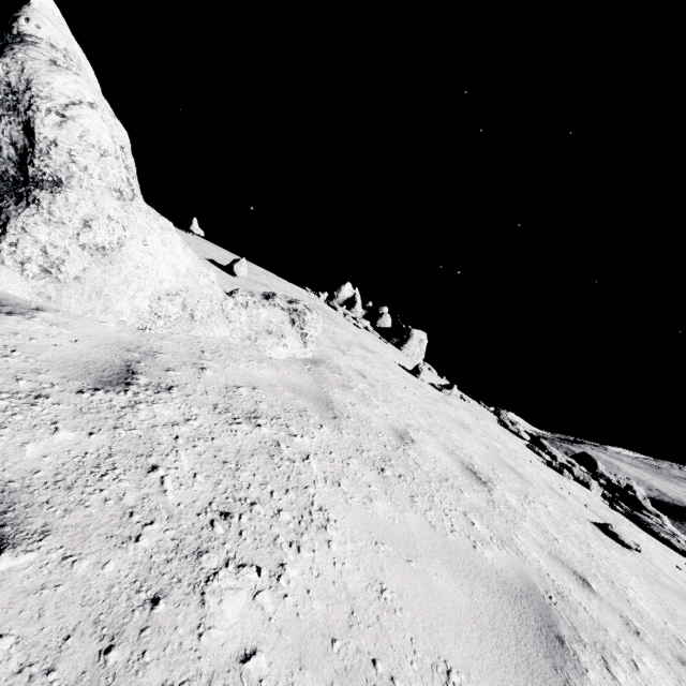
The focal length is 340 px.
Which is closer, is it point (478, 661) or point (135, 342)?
point (478, 661)

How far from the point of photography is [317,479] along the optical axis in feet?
7.80

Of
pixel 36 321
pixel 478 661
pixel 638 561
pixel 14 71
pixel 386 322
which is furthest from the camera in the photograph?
pixel 386 322

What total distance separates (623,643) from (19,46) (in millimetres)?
6433

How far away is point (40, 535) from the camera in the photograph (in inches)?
46.5

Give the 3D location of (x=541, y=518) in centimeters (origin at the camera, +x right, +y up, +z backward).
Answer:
(243, -215, -420)

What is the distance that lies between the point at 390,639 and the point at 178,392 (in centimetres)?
202

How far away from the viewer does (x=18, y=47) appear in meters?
2.76

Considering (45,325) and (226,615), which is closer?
(226,615)

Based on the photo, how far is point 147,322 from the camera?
343 cm

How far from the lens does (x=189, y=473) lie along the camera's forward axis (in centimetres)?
182

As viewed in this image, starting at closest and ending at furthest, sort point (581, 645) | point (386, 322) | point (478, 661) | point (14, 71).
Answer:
point (478, 661) < point (581, 645) < point (14, 71) < point (386, 322)

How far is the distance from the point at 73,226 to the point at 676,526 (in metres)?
112

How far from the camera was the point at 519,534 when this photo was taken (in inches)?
131

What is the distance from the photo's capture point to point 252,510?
1781 millimetres

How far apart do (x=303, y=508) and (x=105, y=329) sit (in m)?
2.34

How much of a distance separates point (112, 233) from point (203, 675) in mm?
3337

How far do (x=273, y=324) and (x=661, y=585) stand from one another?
6054 mm

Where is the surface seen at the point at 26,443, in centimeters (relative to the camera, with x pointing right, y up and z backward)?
(-139, -44, -150)

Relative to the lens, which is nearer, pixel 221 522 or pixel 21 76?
pixel 221 522

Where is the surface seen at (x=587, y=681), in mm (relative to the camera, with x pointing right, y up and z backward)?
(1319, -1822, -1848)

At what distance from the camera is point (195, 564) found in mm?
1354

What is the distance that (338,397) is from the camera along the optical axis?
4.63 m
